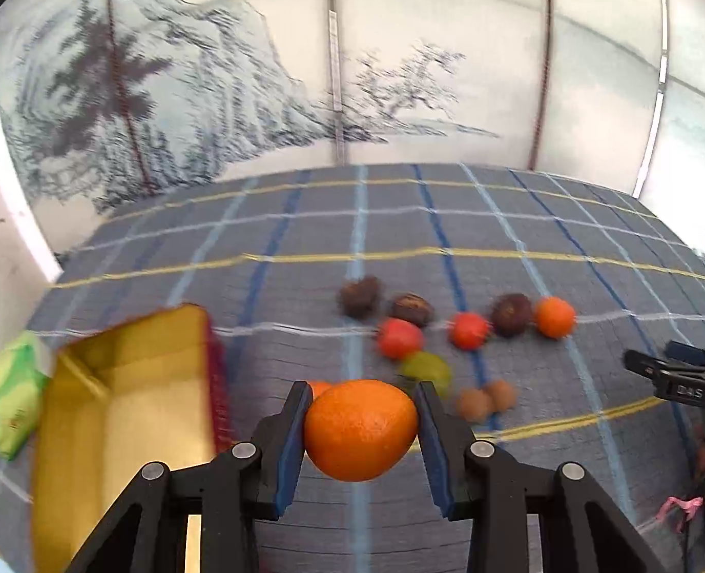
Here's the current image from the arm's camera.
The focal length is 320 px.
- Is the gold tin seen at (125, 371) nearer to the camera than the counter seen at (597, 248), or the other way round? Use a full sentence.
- For the counter seen at (597, 248) versus the gold tin seen at (125, 371), closer to the camera is the gold tin.
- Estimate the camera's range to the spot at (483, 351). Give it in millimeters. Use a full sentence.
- Looking through the camera, the spot at (483, 351) is about 245 mm away.
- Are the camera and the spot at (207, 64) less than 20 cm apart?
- No
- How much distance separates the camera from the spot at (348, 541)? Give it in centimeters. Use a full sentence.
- The z-distance from the camera to the spot at (348, 541) is 14.2 cm.
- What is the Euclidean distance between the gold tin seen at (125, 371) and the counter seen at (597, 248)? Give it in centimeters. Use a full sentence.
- Between the gold tin seen at (125, 371) and the counter seen at (597, 248), the distance is 61.1 cm.
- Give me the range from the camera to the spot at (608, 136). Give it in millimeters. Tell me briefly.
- The depth of the spot at (608, 136) is 601 mm.
